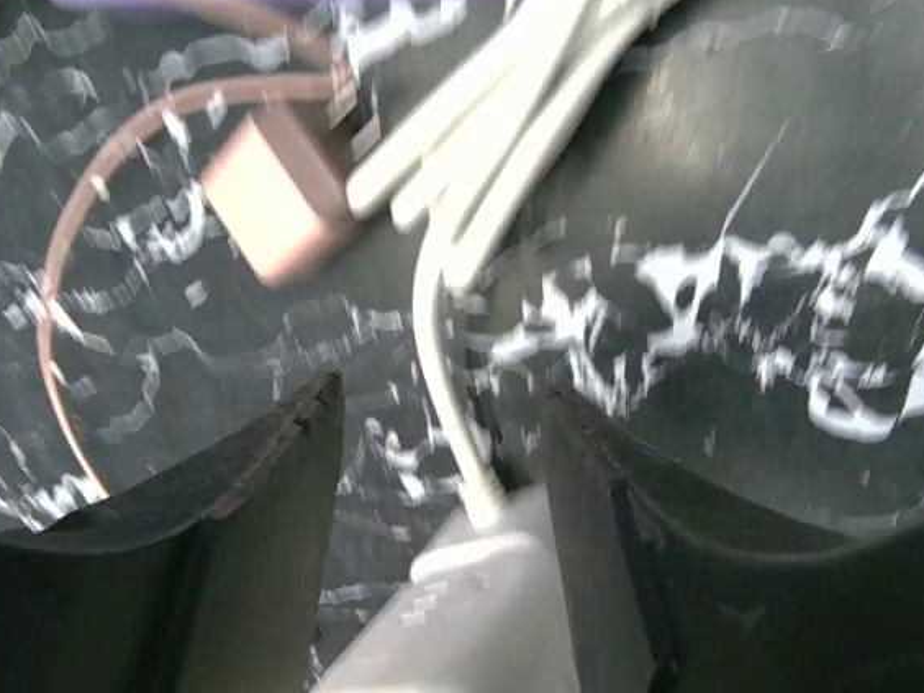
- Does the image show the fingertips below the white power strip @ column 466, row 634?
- No.
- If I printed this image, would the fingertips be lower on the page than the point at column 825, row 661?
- No.
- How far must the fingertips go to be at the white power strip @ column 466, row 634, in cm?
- 5.3cm from the fingertips.
